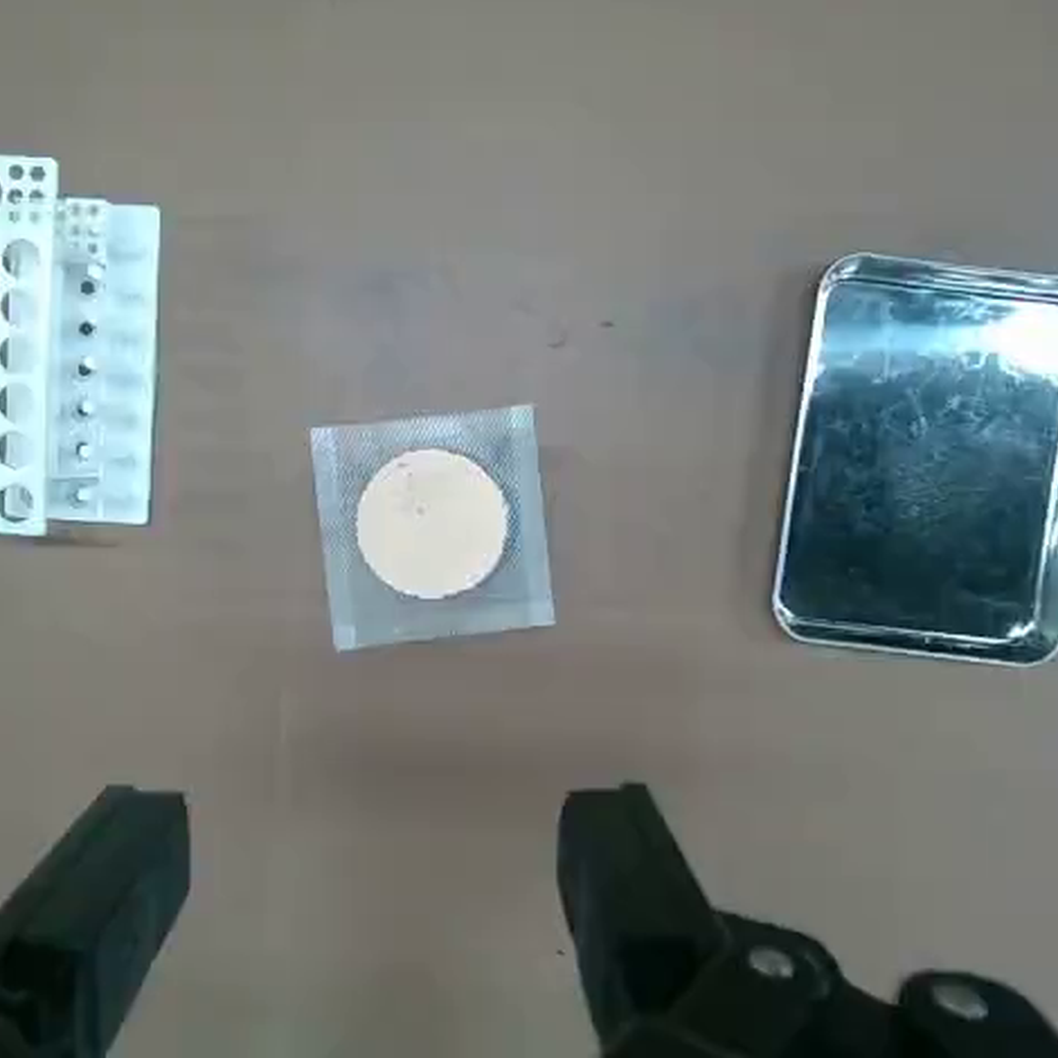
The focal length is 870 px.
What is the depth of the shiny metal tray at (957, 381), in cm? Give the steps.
Actual span ≈ 26.4 cm
Edge pixels: (918, 652), (976, 269)
Apparent span = √((976 - 918)² + (652 - 269)²) = 387 px
Distance = focal length × actual span / apparent span = 870 × 26.4 / 387 = 59.3 cm
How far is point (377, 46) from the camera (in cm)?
58.5
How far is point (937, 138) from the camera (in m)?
0.58
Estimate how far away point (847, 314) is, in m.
0.59
